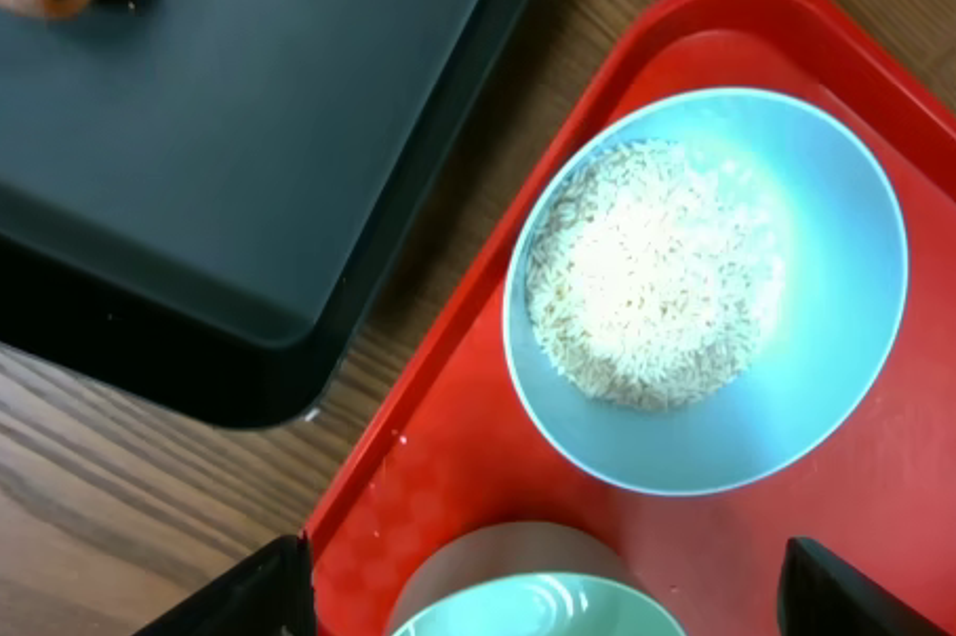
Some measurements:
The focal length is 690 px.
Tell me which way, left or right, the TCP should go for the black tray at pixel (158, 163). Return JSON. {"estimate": "left"}
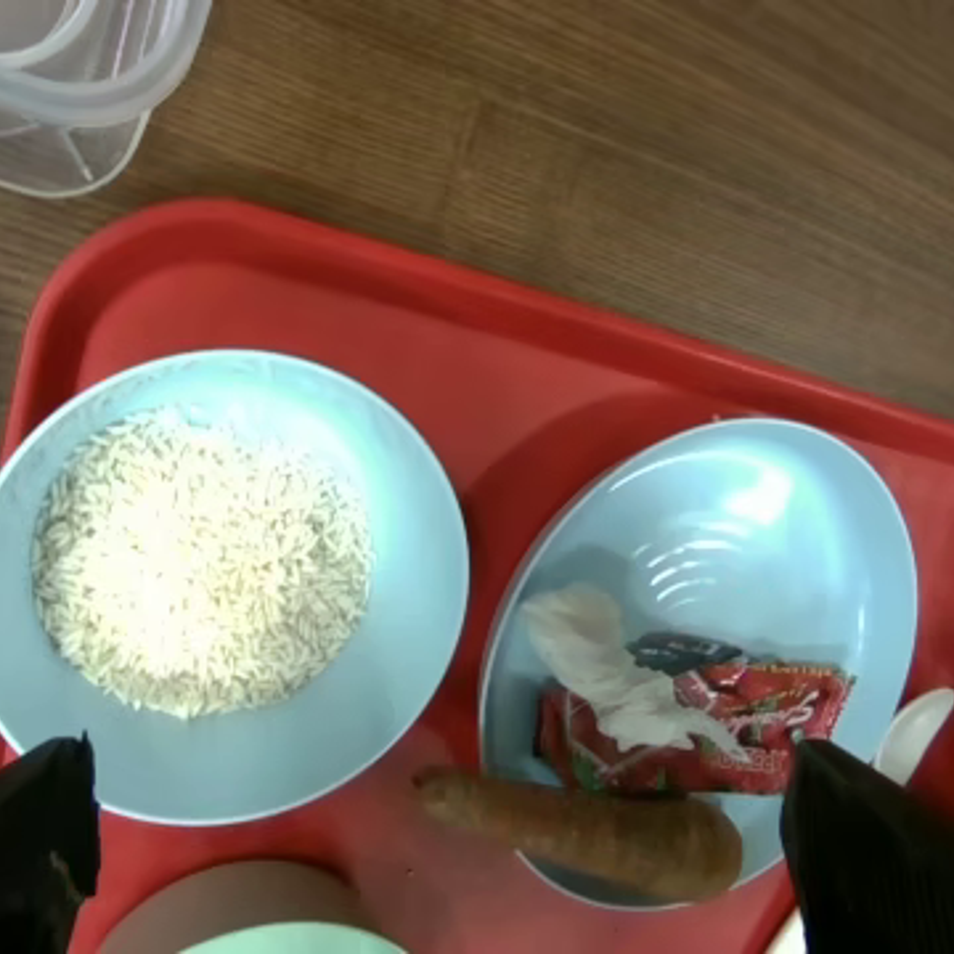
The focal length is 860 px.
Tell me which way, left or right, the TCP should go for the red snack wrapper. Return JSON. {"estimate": "right"}
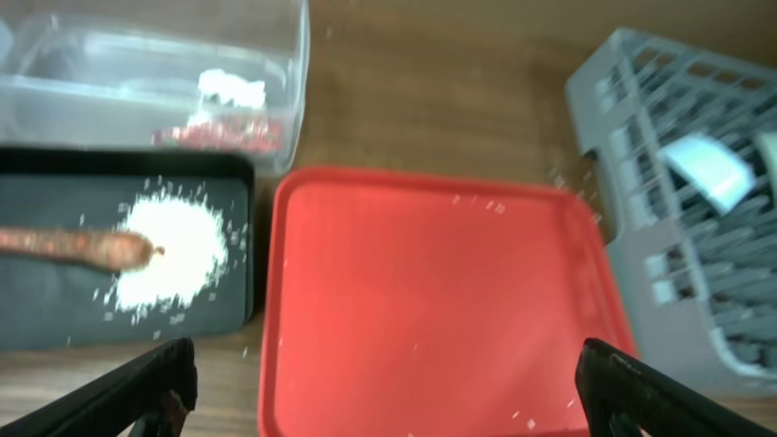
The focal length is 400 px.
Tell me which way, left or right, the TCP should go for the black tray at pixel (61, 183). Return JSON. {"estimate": "left"}
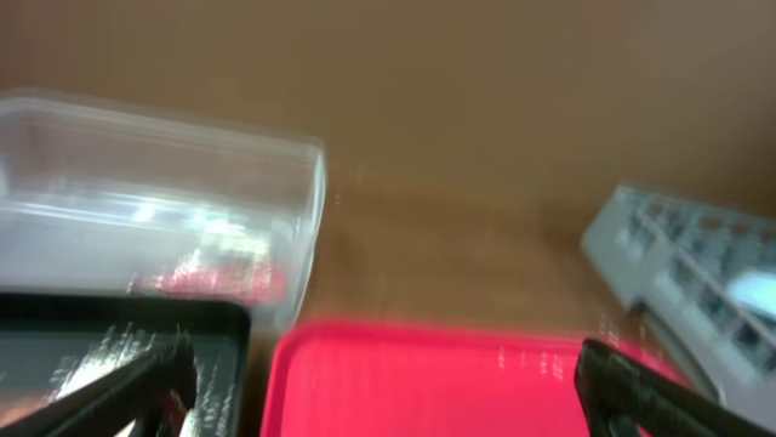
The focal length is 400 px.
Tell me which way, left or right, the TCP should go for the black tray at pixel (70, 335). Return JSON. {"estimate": "left"}
